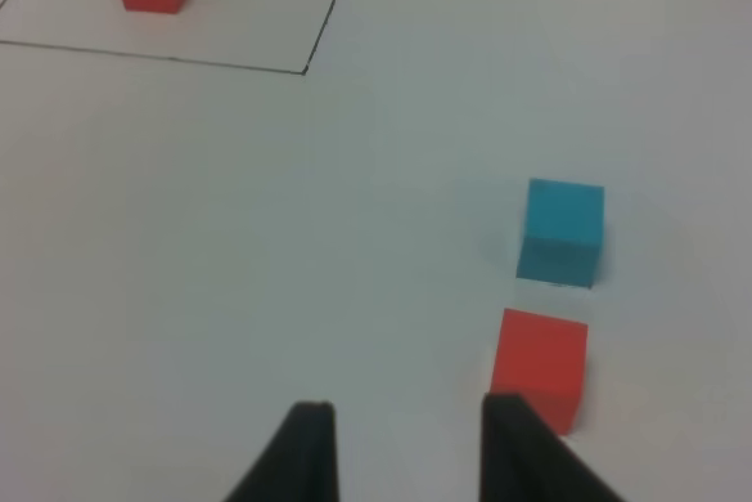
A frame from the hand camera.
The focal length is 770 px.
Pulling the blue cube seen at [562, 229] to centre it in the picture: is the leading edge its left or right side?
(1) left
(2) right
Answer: (1) left
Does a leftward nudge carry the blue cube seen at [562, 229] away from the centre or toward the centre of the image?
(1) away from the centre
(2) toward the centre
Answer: (2) toward the centre
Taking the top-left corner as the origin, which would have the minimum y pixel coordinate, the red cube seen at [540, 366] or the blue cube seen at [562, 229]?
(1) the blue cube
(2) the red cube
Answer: (1) the blue cube
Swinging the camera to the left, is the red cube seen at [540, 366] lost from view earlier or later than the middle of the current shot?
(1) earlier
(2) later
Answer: (1) earlier
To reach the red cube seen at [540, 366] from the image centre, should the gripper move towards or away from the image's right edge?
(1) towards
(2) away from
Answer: (1) towards
